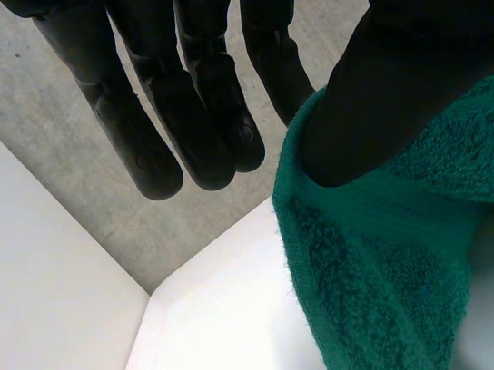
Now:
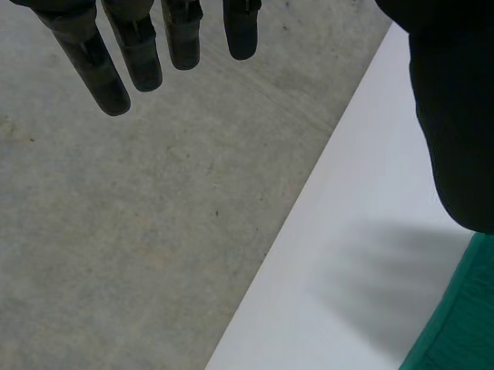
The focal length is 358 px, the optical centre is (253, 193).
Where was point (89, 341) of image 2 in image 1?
[131, 193]
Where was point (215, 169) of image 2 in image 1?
[270, 106]
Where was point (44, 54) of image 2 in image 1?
out of view
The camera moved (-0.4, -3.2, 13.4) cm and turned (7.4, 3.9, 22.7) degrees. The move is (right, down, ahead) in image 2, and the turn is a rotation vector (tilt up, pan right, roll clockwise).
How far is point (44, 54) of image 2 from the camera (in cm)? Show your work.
Same point in image 1: out of view, so can't triangulate
Depth ≈ 48.2 cm
